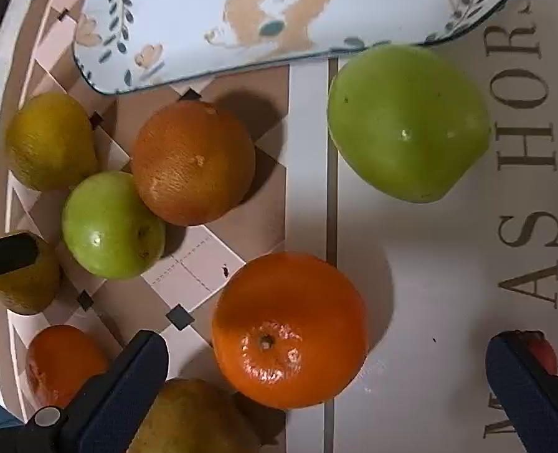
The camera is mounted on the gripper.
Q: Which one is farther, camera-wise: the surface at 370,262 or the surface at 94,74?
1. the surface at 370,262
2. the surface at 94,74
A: 2
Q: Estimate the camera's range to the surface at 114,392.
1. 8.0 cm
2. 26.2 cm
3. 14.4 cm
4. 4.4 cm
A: 1
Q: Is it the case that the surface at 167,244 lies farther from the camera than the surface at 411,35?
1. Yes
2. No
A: 1
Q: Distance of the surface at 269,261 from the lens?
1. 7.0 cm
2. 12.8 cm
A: 2
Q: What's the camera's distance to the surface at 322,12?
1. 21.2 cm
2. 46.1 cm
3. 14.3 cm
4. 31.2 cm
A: 3
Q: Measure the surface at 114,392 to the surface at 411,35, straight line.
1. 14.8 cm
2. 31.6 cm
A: 1
